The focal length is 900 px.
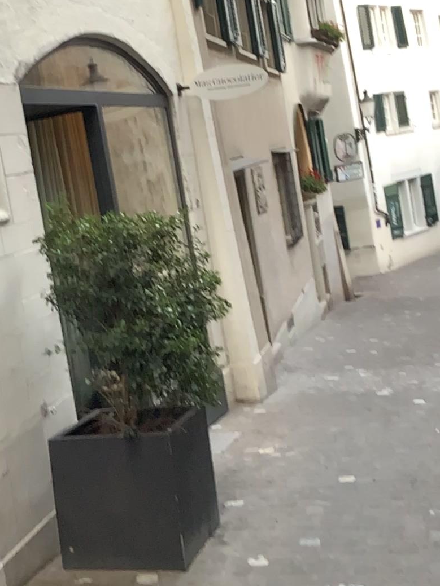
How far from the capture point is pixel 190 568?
159 inches

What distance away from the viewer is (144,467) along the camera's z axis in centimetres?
411

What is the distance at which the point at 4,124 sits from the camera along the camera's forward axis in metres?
4.40

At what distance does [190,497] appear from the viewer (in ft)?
13.9

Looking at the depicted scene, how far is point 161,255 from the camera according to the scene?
4.12 m

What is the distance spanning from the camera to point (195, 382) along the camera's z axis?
4.11m

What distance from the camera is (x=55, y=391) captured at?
4.68 m

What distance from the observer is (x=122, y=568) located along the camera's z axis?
13.4 ft

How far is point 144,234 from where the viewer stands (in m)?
4.06
